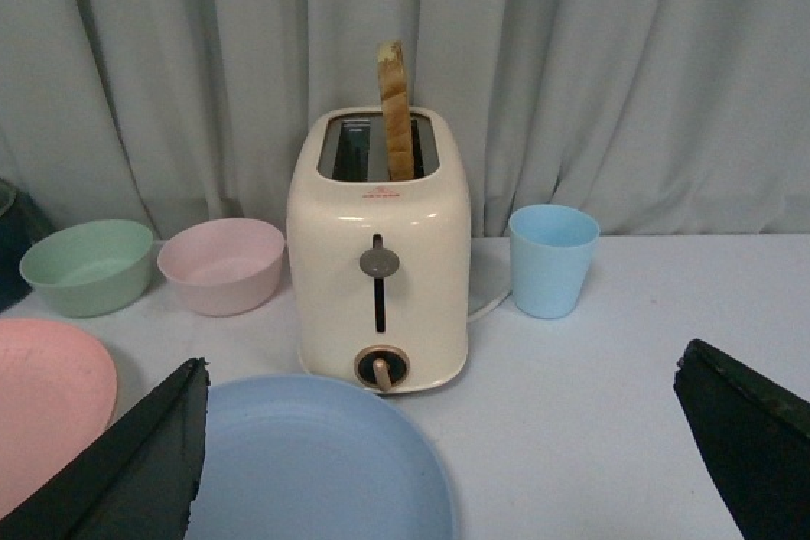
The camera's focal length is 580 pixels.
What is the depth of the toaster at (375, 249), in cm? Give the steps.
True size ≈ 12.1 cm
Edges: (289, 249), (469, 249)
Size in the image = 469 − 289 = 180 px
Depth = focal length × true size ÷ size in the image = 580 × 12.1 ÷ 180 = 39.0 cm
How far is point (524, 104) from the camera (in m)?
0.532
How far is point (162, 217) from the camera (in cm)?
61.4
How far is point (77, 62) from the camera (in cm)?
50.7
